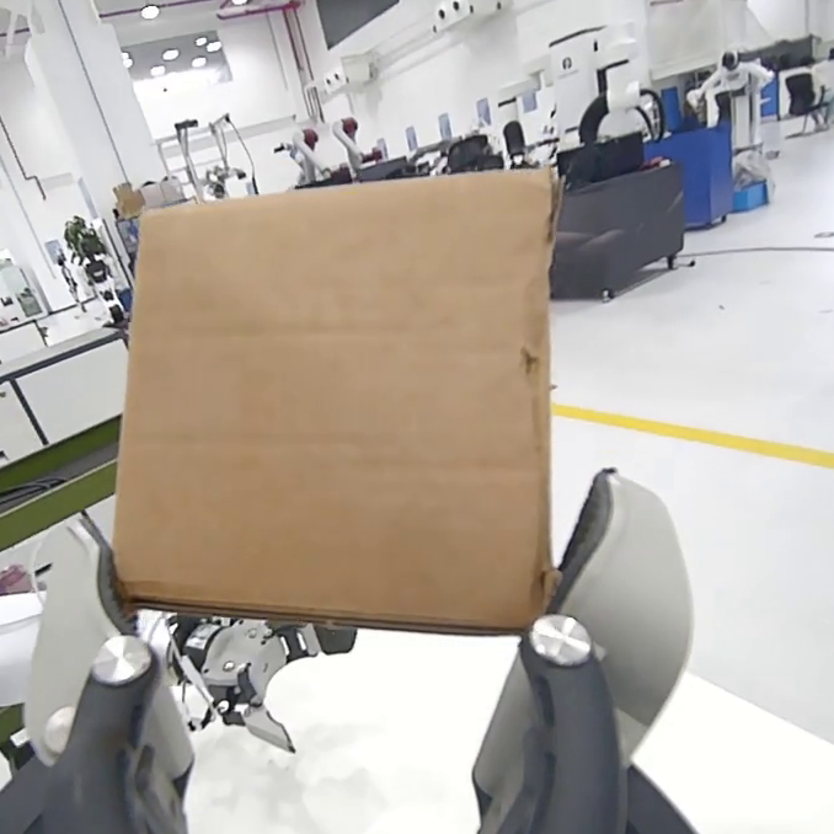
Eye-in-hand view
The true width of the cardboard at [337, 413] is 3.0 in.
